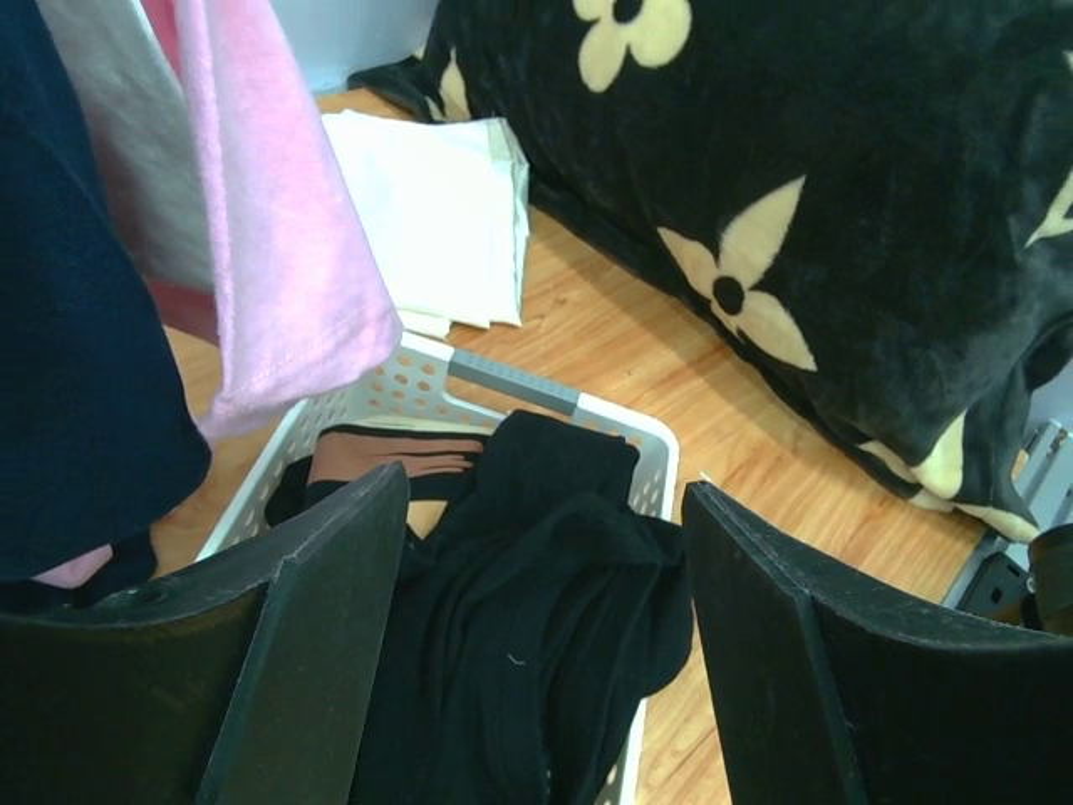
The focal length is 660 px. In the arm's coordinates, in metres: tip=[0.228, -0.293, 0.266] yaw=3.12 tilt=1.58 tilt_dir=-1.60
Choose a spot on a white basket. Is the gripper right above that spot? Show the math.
White basket: at (408, 386)
Spot straight below the gripper: (464, 674)
Gap right in the picture ≈ -0.045 m
Gap up in the picture ≈ 0.189 m
Picture right, in the arm's axes = (cos(yaw), sin(yaw)) = (cos(3.12), sin(3.12)) = (-1.000, 0.022)
Picture up, in the arm's axes = (-sin(yaw), cos(yaw)) = (-0.022, -1.000)
Move = gap right · picture right + gap up · picture up = -0.045 · (-1.000, 0.022) + 0.189 · (-0.022, -1.000) = (0.041, -0.190) m
New position = tip + move = (0.228, -0.293) + (0.041, -0.190) = (0.269, -0.483) m
Distance to move = √(0.041² + (-0.190)²) = 0.194 m
Lined up (within 0.02 m)? 0.194 ≥ 0.02, so no
